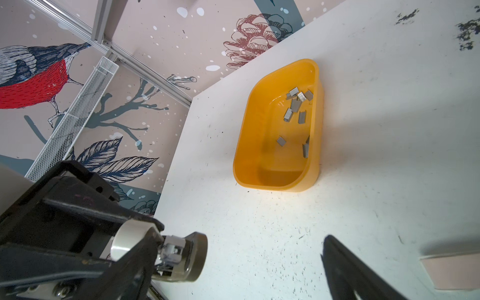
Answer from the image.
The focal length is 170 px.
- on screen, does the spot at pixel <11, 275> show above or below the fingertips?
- In the photo, the spot at pixel <11, 275> is below the fingertips.
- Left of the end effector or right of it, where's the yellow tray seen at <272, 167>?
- It's right for the yellow tray seen at <272, 167>.
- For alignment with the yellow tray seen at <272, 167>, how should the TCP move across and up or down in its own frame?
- Move 7.4 centimeters right and 10.8 centimeters down.
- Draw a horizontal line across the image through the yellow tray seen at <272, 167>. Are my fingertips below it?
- Yes.
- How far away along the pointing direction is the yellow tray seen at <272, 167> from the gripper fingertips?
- The yellow tray seen at <272, 167>: 24.0 centimeters.
